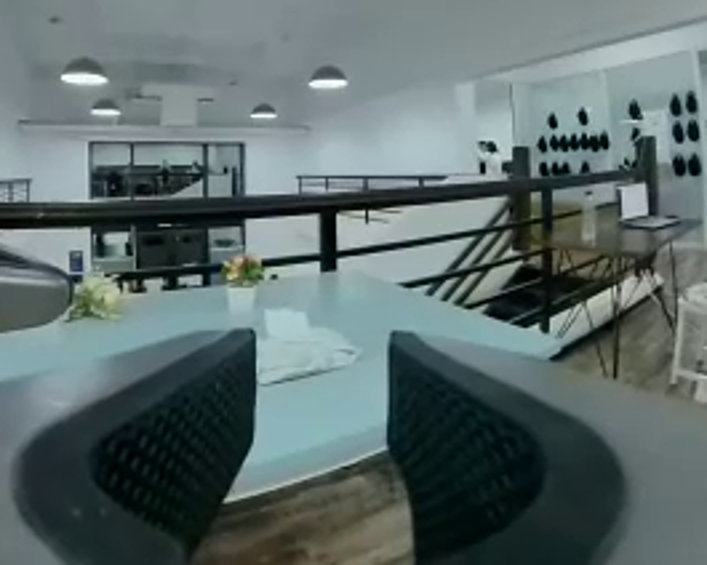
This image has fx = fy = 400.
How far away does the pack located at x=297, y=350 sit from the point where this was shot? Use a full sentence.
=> The picture puts the pack located at x=297, y=350 at a depth of 0.71 m.
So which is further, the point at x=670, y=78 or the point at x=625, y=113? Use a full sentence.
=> Between the point at x=670, y=78 and the point at x=625, y=113, the object deeper in the scene is the point at x=625, y=113.
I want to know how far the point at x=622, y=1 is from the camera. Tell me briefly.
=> The point at x=622, y=1 is at a depth of 2.40 m.
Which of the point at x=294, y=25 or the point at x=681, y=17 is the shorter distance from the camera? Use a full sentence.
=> Of the point at x=294, y=25 and the point at x=681, y=17, nearest the camera position is the point at x=681, y=17.
